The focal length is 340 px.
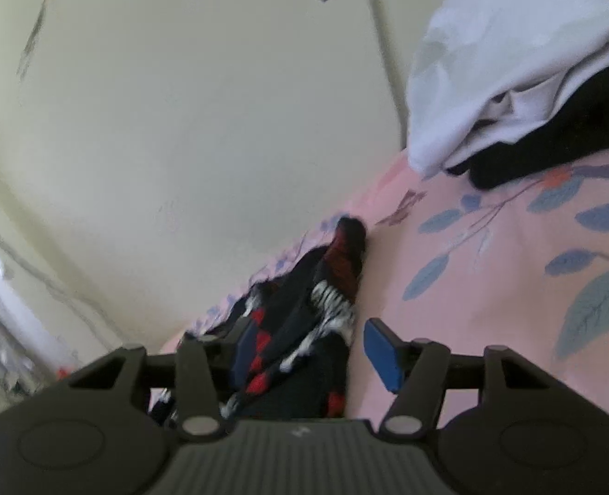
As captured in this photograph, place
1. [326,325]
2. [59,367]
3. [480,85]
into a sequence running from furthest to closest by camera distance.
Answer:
[59,367], [326,325], [480,85]

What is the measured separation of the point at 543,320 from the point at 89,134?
69.4 cm

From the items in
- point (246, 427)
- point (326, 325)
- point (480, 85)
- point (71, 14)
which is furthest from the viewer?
point (71, 14)

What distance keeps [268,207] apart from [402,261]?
27.1 cm

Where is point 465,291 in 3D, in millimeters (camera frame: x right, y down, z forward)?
(113, 31, 220)

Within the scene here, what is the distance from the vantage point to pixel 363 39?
0.356 m

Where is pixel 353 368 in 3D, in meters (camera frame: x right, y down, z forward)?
(0.037, 0.091, 0.245)

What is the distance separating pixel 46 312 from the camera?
0.810 meters

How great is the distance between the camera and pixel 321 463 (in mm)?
48

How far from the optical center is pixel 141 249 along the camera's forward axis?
2.144ft

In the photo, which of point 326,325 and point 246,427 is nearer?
point 246,427

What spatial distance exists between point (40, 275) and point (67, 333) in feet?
0.666

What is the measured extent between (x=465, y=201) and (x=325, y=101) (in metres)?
0.225

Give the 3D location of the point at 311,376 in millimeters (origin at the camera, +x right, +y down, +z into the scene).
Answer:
(5, 97, 244)

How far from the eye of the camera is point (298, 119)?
435 mm

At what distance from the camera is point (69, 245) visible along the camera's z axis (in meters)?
0.729

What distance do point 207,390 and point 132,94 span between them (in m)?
0.538

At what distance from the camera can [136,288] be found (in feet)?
2.415

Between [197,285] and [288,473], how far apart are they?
66.0cm

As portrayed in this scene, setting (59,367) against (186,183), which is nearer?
(186,183)

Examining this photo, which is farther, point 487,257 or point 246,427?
point 487,257

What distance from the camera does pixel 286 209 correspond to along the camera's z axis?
0.521 m

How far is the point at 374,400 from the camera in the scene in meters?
0.203
